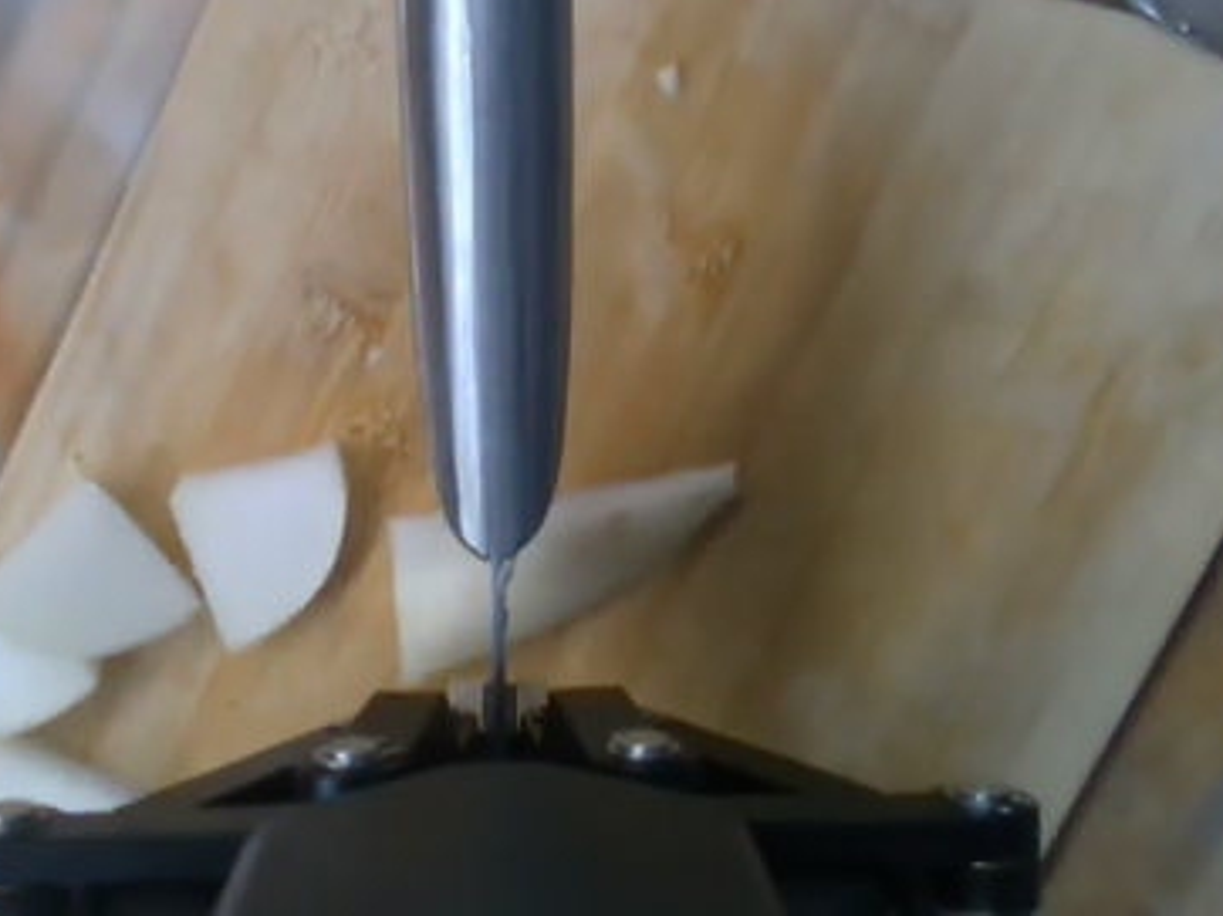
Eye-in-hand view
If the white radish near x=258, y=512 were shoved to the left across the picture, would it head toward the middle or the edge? the edge
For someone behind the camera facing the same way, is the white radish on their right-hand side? no
